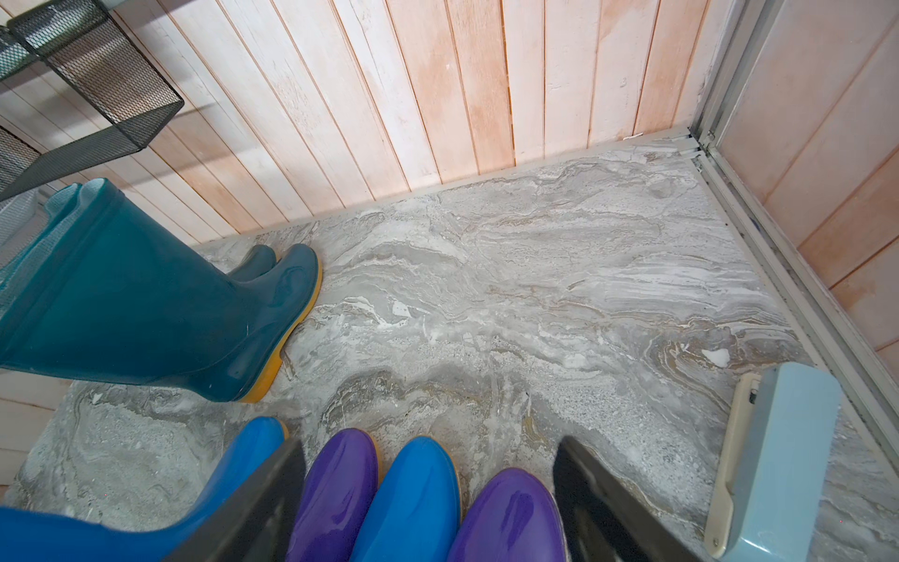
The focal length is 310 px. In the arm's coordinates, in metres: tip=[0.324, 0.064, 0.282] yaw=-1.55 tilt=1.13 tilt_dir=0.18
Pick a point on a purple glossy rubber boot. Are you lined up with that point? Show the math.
Purple glossy rubber boot: pixel (513, 523)
Going straight down, the gripper lands at: (517, 502)
Gap right in the image ≈ -0.006 m
Gap up in the image ≈ -0.014 m
Image right, in the arm's axes = (cos(yaw), sin(yaw)) = (cos(-1.55), sin(-1.55)) = (0.021, -1.000)
Image up, in the arm's axes = (-sin(yaw), cos(yaw)) = (1.000, 0.021)
Move = gap right * image right + gap up * image up = -0.006 * (0.021, -1.000) + (-0.014) * (1.000, 0.021) = (-0.014, 0.006) m
Goal = tip + move = (0.324, 0.064) + (-0.014, 0.006) = (0.310, 0.070) m
Length of the move = sqrt((-0.014)^2 + 0.006^2) = 0.015 m
Lined up (within 0.02 m)? 0.015 < 0.02, so yes
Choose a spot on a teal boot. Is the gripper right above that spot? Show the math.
Teal boot: pixel (120, 309)
Going straight down, the gripper lands at: (517, 502)
Gap right in the image ≈ -0.332 m
Gap up in the image ≈ 0.138 m
Image right, in the arm's axes = (cos(yaw), sin(yaw)) = (cos(-1.55), sin(-1.55)) = (0.021, -1.000)
Image up, in the arm's axes = (-sin(yaw), cos(yaw)) = (1.000, 0.021)
Move = gap right * image right + gap up * image up = -0.332 * (0.021, -1.000) + 0.138 * (1.000, 0.021) = (0.131, 0.335) m
Goal = tip + move = (0.324, 0.064) + (0.131, 0.335) = (0.455, 0.399) m
Length of the move = sqrt(0.131^2 + 0.335^2) = 0.360 m
Lined up (within 0.02 m)? 0.360 >= 0.02, so no
